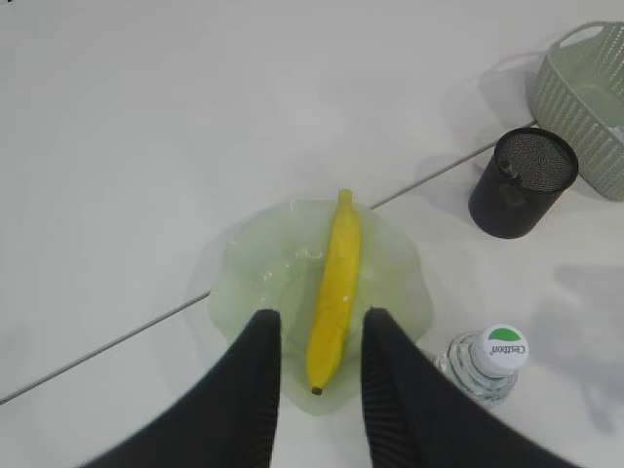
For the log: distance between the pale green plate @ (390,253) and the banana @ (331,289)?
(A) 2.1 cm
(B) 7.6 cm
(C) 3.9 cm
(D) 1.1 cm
B

